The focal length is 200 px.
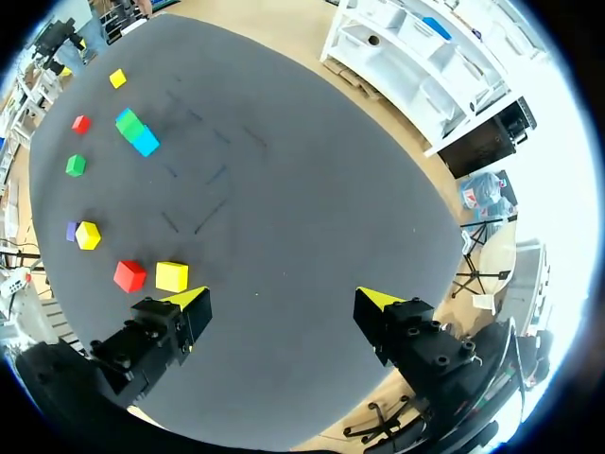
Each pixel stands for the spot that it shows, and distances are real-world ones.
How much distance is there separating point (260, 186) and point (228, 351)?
0.218m

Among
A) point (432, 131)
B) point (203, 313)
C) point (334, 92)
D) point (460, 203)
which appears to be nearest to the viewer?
point (203, 313)

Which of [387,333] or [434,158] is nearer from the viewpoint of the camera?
[387,333]

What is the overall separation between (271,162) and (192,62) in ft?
0.954

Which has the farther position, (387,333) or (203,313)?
(203,313)

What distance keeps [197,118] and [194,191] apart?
0.119m

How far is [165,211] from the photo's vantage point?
0.738 feet

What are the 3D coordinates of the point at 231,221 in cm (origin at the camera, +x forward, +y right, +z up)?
(23.6, -7.1, -0.2)

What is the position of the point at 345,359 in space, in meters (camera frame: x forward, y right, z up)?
(0.225, 0.079, -0.198)

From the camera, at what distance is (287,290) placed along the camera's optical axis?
0.232 m

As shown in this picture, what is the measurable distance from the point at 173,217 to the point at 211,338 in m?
0.163

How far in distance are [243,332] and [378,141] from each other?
34.4 centimetres

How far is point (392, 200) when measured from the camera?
0.272m

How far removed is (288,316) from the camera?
22.7 centimetres

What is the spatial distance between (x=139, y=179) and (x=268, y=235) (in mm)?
208

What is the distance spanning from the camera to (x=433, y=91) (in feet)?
2.911

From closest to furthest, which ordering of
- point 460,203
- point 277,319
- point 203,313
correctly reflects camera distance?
point 203,313, point 277,319, point 460,203

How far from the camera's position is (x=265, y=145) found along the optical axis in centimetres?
25.8

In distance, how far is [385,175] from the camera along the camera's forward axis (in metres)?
0.277

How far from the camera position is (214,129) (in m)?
0.252

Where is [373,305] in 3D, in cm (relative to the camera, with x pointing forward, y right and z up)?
(8.6, 4.1, -4.1)

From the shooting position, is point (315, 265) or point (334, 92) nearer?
point (315, 265)

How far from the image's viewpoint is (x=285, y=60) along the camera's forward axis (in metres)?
0.291
